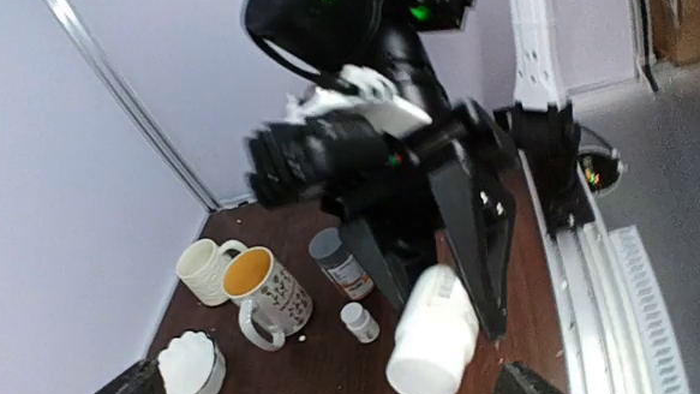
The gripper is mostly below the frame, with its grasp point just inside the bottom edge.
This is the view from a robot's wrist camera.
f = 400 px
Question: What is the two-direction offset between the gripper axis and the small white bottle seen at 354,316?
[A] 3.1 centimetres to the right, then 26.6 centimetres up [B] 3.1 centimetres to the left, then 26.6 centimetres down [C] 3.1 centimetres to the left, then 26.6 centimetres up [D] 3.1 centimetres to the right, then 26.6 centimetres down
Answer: D

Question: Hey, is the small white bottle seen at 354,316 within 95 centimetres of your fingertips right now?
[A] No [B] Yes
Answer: B

